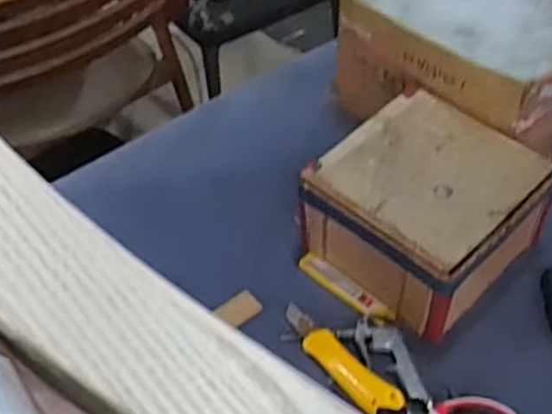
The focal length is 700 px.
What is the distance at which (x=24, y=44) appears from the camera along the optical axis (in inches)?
51.25

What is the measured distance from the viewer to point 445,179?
2.601ft

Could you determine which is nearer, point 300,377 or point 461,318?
point 300,377

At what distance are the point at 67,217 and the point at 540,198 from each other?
2.140ft

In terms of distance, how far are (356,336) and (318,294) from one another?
72mm

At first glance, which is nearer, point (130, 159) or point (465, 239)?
point (465, 239)

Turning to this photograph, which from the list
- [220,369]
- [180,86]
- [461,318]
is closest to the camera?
[220,369]

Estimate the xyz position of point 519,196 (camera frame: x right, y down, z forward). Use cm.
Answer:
(27.1, -1.2, 77.1)

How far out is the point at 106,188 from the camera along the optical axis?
3.142ft

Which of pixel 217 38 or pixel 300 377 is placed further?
pixel 217 38

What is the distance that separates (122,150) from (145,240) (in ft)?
0.620

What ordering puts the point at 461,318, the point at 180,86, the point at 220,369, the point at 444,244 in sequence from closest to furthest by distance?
the point at 220,369, the point at 444,244, the point at 461,318, the point at 180,86

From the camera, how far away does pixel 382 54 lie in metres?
0.918

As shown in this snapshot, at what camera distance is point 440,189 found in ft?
2.563

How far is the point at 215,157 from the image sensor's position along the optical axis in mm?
1003

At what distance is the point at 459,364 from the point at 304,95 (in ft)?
1.547

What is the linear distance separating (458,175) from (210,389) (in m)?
0.629

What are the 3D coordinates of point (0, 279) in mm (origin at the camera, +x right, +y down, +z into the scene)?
(-91, 24, 239)

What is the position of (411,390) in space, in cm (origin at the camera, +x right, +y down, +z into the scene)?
(14.6, 19.7, 74.3)

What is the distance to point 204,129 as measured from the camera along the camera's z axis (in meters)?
1.057

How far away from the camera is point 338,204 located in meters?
0.774

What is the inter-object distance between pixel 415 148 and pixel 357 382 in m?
0.280

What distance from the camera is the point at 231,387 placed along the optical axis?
220 mm
